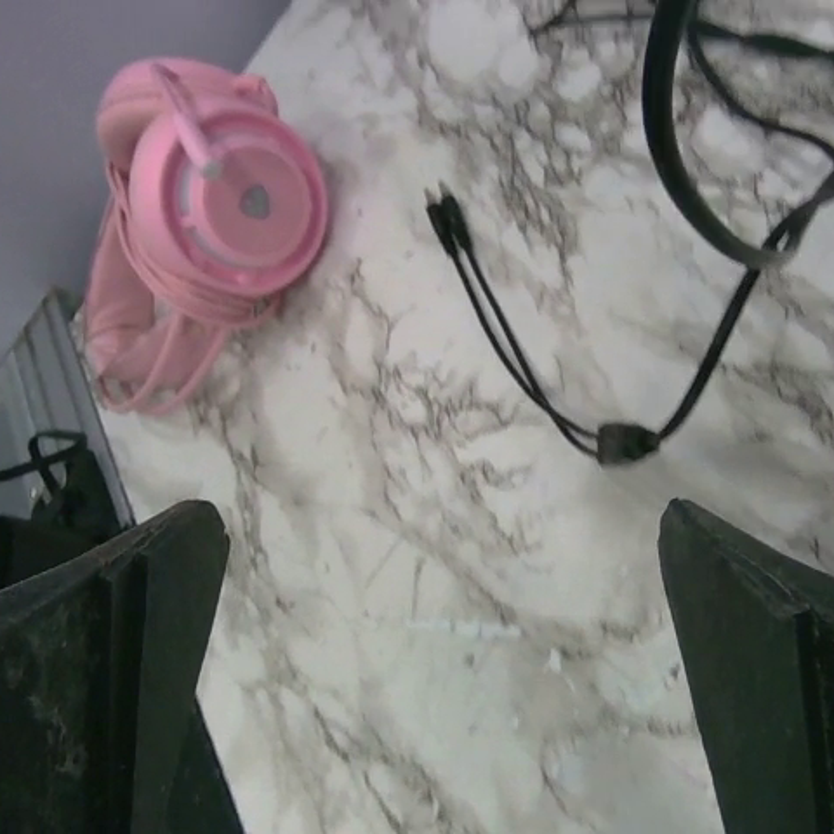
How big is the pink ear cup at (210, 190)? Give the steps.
Physical size ≈ 17.6 cm
Opposite edges: (196, 388), (220, 71)
Size in pixels = √((220 − 196)² + (388 − 71)²) = 318 px
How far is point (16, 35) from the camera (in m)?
0.518
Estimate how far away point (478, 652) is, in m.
0.302
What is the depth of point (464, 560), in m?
0.319
